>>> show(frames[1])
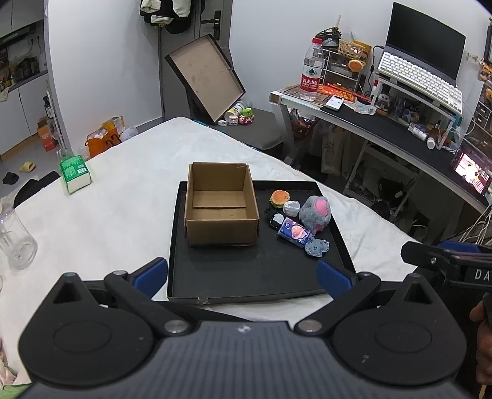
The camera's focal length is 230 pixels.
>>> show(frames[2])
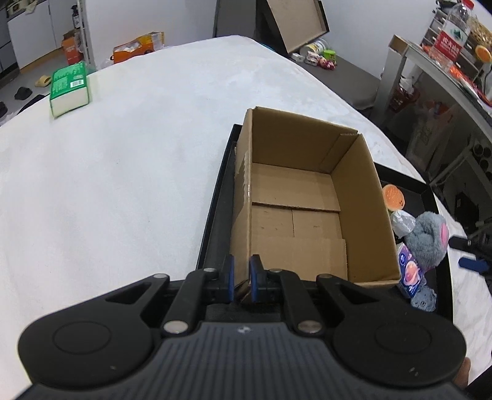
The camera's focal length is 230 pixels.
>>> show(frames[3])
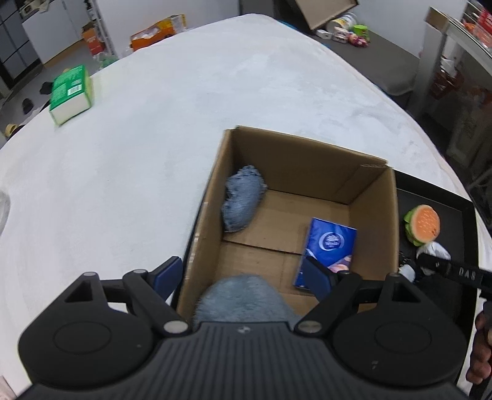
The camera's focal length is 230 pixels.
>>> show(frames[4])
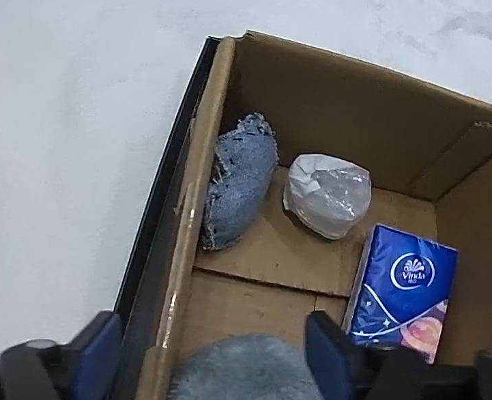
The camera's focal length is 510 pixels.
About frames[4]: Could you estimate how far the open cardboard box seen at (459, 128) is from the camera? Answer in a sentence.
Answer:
The open cardboard box seen at (459, 128) sits 23.2 cm from the camera.
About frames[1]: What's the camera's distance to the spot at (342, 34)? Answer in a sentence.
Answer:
The photo places the spot at (342, 34) at a depth of 75.3 cm.
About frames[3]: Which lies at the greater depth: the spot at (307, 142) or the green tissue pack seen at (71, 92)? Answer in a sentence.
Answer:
Of the spot at (307, 142) and the green tissue pack seen at (71, 92), the more distant from the viewpoint is the green tissue pack seen at (71, 92).
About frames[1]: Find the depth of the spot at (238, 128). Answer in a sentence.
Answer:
The camera's distance to the spot at (238, 128) comes out to 104.2 cm.
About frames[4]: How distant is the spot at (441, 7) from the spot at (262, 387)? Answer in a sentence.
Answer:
The distance of the spot at (262, 387) from the spot at (441, 7) is about 35.9 cm.
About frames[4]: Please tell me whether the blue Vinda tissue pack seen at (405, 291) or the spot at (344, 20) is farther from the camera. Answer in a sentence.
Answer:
Comparing how far the blue Vinda tissue pack seen at (405, 291) and the spot at (344, 20) are from the camera, the farther is the spot at (344, 20).
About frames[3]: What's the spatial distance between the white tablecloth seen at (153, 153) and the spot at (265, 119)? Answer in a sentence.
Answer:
The real-world distance between the white tablecloth seen at (153, 153) and the spot at (265, 119) is approximately 17.1 cm.
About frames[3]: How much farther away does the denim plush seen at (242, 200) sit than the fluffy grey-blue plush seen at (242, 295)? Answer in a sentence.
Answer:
The offset in depth of the denim plush seen at (242, 200) relative to the fluffy grey-blue plush seen at (242, 295) is 5.7 cm.
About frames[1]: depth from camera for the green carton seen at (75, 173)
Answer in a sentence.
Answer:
The distance between the lens and the green carton seen at (75, 173) is 61.3 cm.
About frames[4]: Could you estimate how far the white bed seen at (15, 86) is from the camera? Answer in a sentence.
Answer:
The camera is separated from the white bed seen at (15, 86) by 29.4 cm.
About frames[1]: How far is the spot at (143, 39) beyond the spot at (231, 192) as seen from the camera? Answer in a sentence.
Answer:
The range offset of the spot at (143, 39) beyond the spot at (231, 192) is 67.2 cm.
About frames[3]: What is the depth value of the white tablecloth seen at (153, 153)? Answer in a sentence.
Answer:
The camera's distance to the white tablecloth seen at (153, 153) comes out to 30.7 cm.
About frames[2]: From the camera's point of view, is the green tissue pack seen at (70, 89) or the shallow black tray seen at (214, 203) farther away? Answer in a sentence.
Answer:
Checking the shallow black tray seen at (214, 203) against the green tissue pack seen at (70, 89), the farther from the camera turns out to be the green tissue pack.
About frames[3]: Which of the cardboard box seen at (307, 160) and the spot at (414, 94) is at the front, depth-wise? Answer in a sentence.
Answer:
Of the cardboard box seen at (307, 160) and the spot at (414, 94), the camera is closer to the cardboard box seen at (307, 160).
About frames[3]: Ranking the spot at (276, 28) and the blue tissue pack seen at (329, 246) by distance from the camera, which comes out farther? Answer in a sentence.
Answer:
In terms of distance to the camera, between the spot at (276, 28) and the blue tissue pack seen at (329, 246) the larger belongs to the spot at (276, 28).
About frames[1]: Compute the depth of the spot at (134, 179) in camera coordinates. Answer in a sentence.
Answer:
The distance between the lens and the spot at (134, 179) is 68.3 cm.
